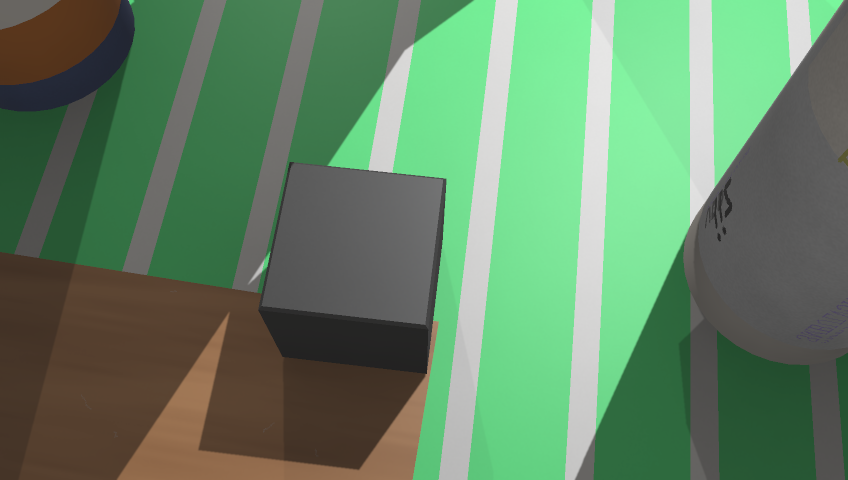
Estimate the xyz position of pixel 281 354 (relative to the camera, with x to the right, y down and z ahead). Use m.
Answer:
(-0.040, 0.032, 0.234)

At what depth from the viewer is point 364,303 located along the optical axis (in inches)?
7.87

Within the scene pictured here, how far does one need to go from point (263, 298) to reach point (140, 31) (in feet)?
0.437

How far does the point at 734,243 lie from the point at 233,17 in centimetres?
18.1

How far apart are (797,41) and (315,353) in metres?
0.194

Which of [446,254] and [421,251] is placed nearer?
[421,251]

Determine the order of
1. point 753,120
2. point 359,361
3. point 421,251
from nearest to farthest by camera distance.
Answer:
point 421,251, point 359,361, point 753,120

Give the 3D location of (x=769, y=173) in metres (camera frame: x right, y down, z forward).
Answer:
(0.078, -0.015, 0.189)

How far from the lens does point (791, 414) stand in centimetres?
23.1

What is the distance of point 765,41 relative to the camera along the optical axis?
11.18 inches

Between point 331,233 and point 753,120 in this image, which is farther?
point 753,120

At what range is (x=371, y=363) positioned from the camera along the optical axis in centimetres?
23.1

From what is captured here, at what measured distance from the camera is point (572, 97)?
0.274m

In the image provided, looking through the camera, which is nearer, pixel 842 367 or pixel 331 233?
pixel 331 233

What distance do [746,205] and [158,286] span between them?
16.4 centimetres

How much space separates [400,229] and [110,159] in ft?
0.364

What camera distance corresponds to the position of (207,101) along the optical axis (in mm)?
273

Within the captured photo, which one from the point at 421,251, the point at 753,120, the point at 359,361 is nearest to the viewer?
the point at 421,251

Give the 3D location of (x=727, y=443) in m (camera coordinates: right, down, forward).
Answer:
(0.083, 0.056, 0.228)

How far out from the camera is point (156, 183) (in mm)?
260

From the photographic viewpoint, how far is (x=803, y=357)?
23.1 cm

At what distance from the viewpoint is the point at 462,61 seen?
0.280 m

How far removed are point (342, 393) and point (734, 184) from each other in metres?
0.118
